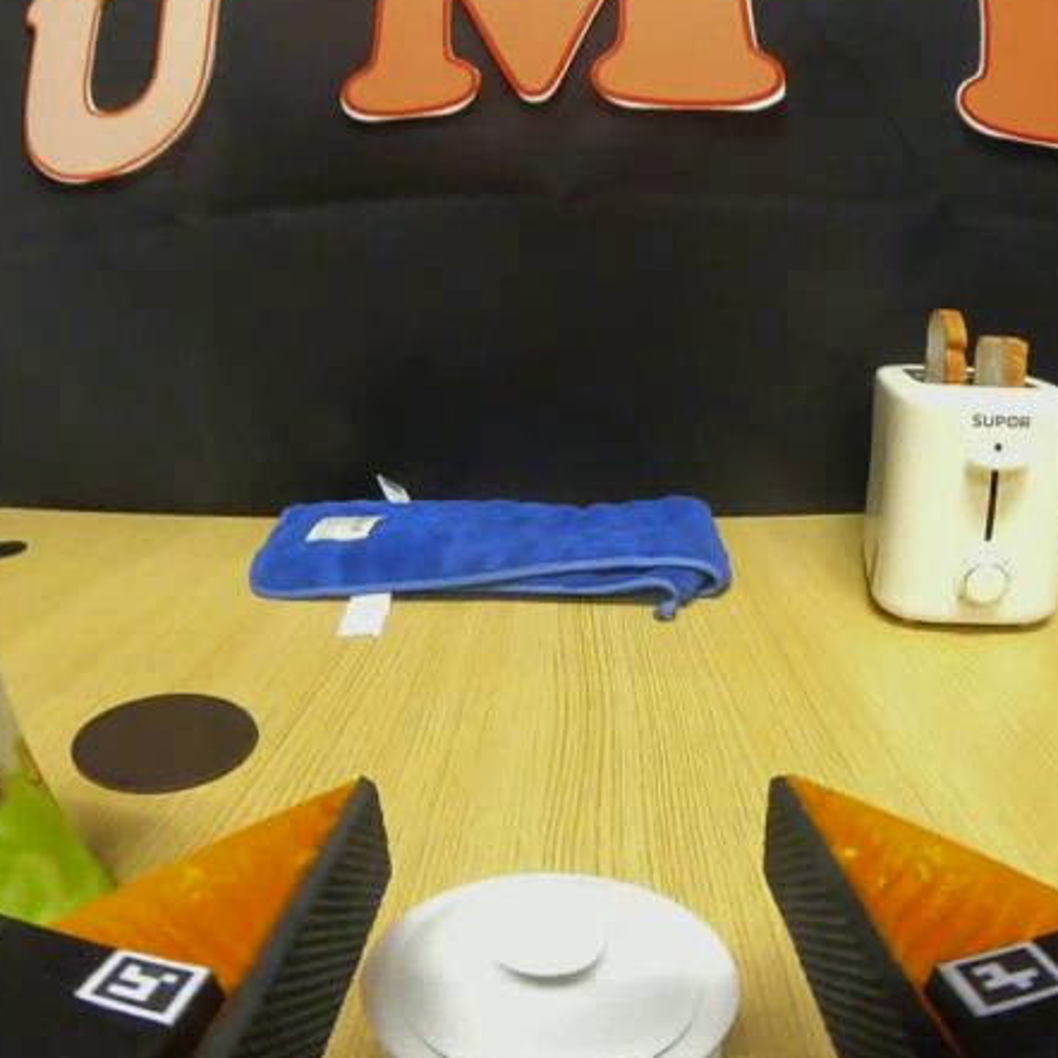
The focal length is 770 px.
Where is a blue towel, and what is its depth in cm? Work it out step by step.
Position in the image: (403, 546)
Opposite edges: (252, 563), (723, 557)
Apparent size = √((723 − 252)² + (563 − 557)²) = 471 px
Physical size ≈ 35.4 cm
Depth = focal length × physical size ÷ apparent size = 770 × 35.4 ÷ 471 = 57.9 cm
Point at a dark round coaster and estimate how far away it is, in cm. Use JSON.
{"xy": [159, 745], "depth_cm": 30.2}
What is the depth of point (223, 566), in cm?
58.4
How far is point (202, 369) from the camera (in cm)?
68.9
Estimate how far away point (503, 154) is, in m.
0.621
